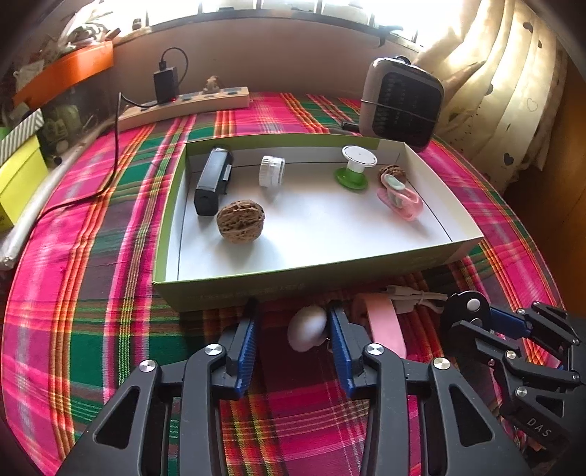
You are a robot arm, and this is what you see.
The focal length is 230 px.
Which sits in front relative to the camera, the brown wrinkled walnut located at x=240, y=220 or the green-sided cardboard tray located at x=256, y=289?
The green-sided cardboard tray
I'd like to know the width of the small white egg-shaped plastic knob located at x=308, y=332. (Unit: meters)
0.020m
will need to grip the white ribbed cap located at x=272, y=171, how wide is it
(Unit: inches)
0.8in
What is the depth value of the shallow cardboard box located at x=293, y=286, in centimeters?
12.0cm
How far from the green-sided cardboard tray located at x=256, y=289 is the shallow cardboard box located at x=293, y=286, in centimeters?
2.0cm
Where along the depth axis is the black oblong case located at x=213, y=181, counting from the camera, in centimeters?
15.4cm
